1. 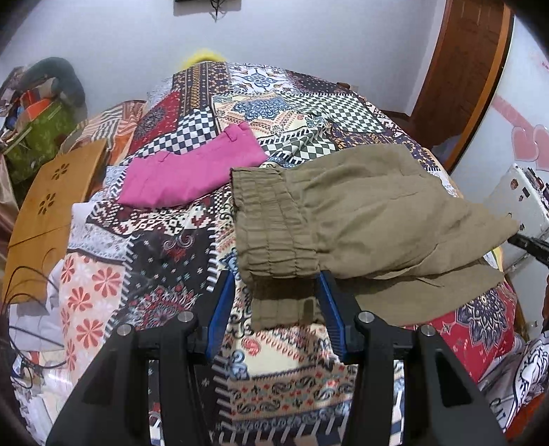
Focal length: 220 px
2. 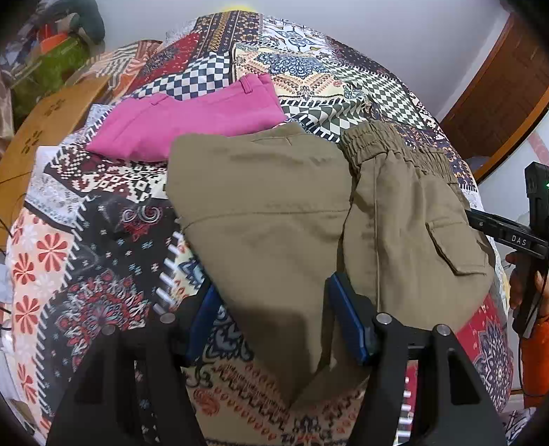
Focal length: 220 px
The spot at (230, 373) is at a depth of 3.7 inches.
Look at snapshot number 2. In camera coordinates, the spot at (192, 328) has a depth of 2.7 inches.
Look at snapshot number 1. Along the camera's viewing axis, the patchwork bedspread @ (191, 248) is 9.6 inches out.
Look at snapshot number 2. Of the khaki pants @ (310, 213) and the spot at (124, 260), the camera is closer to the khaki pants @ (310, 213).
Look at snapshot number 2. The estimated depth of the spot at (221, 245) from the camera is 4.1 inches.
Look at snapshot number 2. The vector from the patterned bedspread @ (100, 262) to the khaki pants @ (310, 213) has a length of 7.2 inches.
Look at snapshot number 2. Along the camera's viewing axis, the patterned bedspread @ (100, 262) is 5.7 inches out.
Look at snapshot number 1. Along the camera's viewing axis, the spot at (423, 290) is 5.4 inches out.
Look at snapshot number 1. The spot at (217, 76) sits 20.3 inches from the camera.
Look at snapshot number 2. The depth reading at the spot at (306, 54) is 14.3 inches.
